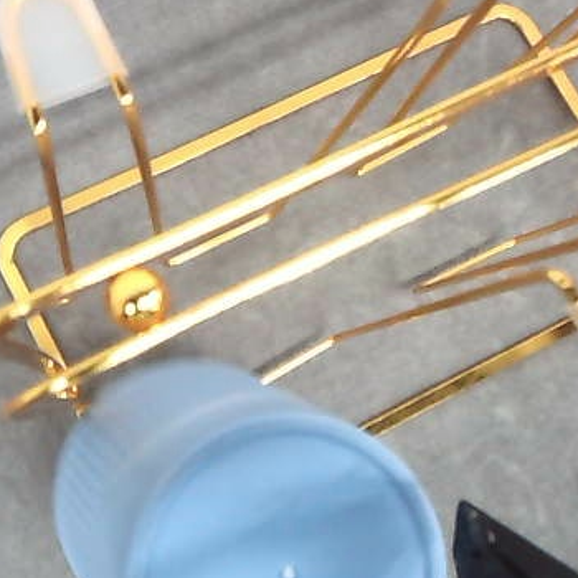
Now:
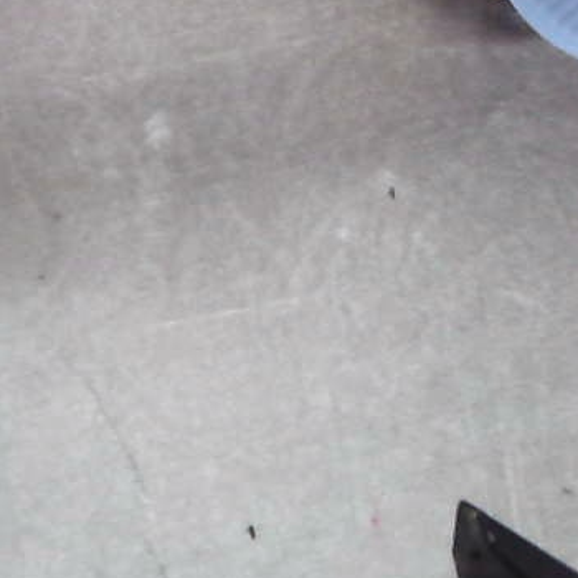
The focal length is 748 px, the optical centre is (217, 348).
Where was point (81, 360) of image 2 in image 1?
out of view
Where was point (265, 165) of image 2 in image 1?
out of view
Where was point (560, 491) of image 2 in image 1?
out of view
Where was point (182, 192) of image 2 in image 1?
out of view
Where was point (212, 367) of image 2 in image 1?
out of view
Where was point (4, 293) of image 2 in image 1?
out of view
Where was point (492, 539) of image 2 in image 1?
on the gripper
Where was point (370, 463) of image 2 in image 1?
out of view
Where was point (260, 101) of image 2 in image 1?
out of view
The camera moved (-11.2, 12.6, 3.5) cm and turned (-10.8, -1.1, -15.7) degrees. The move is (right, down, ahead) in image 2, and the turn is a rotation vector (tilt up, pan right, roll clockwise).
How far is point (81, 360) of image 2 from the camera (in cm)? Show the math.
In image 1: out of view, so can't triangulate
Depth ≈ 24.7 cm
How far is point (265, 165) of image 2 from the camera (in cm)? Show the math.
In image 1: out of view, so can't triangulate
Depth ≈ 24.5 cm
